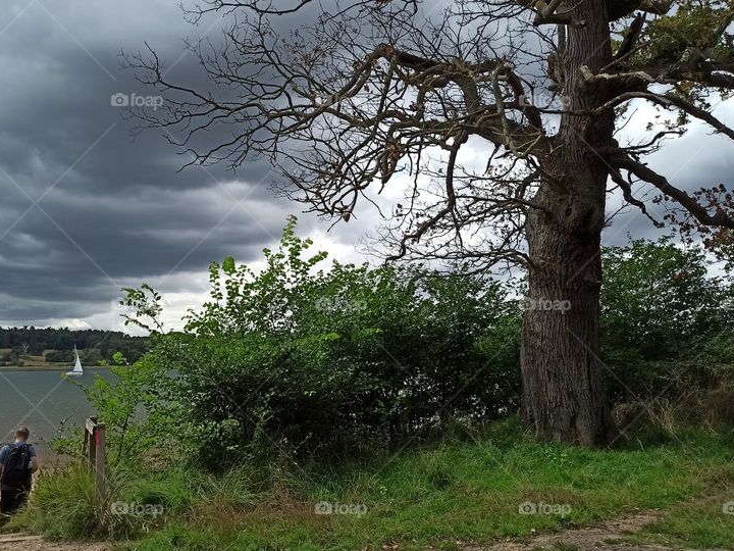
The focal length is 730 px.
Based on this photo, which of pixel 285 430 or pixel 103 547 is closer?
pixel 103 547

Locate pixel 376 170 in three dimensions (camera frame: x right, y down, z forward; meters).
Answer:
(0.15, -1.70, 11.90)

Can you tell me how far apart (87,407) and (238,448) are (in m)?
36.8

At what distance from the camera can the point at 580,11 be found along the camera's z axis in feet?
42.2

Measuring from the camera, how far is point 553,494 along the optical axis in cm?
888

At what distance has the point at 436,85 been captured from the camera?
40.0 feet

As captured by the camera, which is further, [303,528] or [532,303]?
[532,303]

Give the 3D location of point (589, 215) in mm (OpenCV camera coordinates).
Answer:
(3646, -980, 12239)

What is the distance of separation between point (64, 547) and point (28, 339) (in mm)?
40046

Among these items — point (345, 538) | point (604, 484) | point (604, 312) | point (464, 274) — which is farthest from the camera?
point (604, 312)

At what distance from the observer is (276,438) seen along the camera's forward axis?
34.6 ft

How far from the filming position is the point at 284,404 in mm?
10835

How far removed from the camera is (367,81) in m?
12.3

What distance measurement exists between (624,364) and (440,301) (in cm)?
359

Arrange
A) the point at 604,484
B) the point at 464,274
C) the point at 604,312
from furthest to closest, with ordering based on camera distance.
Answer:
the point at 604,312 > the point at 464,274 > the point at 604,484

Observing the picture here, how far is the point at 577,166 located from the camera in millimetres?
12505

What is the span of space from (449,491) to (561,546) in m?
2.52

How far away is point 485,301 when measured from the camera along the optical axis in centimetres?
1389

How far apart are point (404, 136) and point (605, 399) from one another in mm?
5471

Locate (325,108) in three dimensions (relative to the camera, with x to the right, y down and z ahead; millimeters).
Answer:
(-678, -2722, 11895)

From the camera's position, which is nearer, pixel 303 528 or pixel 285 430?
pixel 303 528

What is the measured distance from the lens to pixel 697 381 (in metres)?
13.1

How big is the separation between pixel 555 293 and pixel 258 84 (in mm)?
6174
